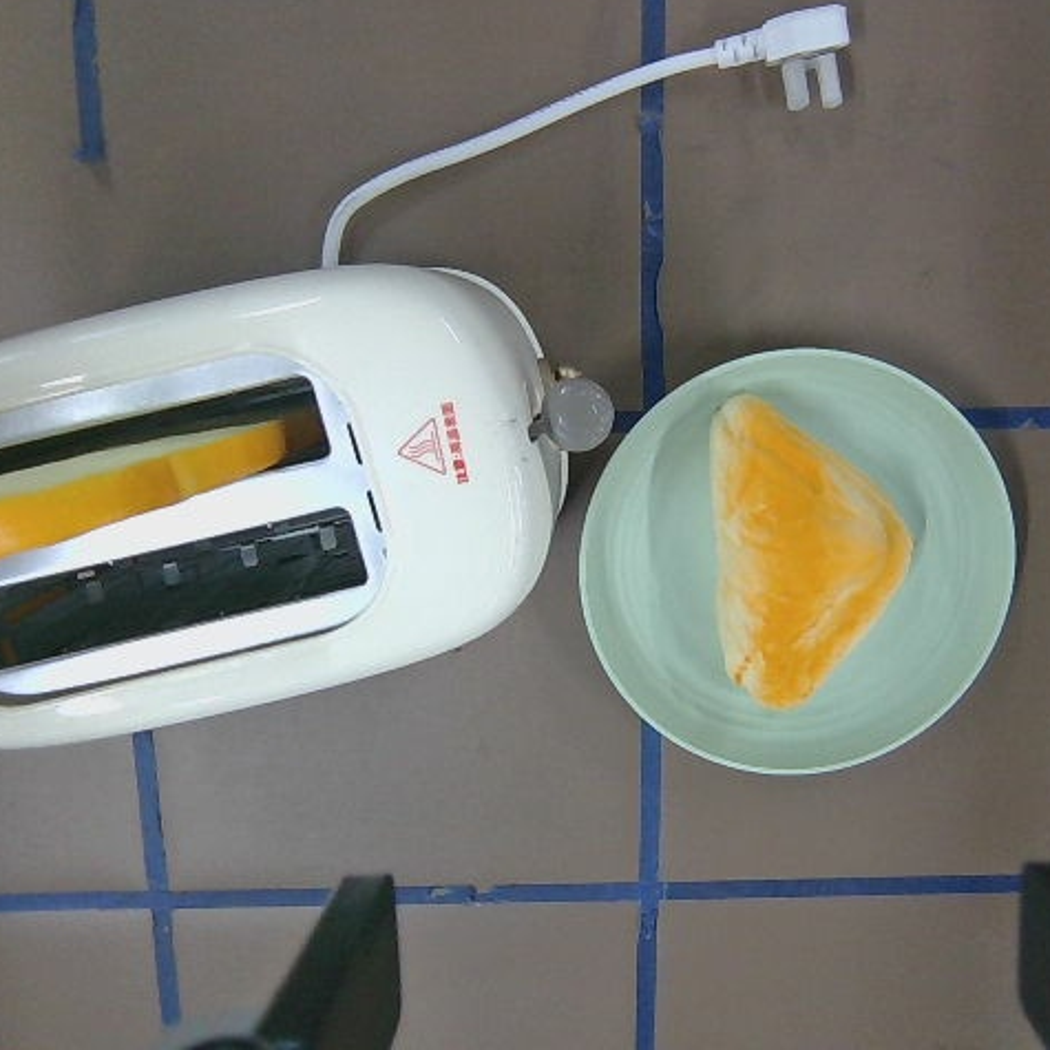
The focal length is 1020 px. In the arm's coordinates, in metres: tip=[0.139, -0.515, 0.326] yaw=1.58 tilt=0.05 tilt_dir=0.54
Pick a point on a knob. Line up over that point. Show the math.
Knob: at (580, 421)
Where the gripper would land: (635, 551)
Gap right in the picture ~ -0.022 m
Gap up in the picture ~ 0.066 m
Picture right, in the arm's axes = (cos(yaw), sin(yaw)) = (cos(1.58), sin(1.58)) = (-0.009, 1.000)
Picture up, in the arm's axes = (-sin(yaw), cos(yaw)) = (-1.000, -0.009)
Move = gap right * picture right + gap up * picture up = -0.022 * (-0.009, 1.000) + 0.066 * (-1.000, -0.009) = (-0.066, -0.023) m
Target = tip + move = (0.139, -0.515) + (-0.066, -0.023) = (0.073, -0.538) m
Length of the move = sqrt((-0.066)**2 + (-0.023)**2) = 0.070 m
Lined up before the move (within 0.02 m)? 0.070 >= 0.02, so no
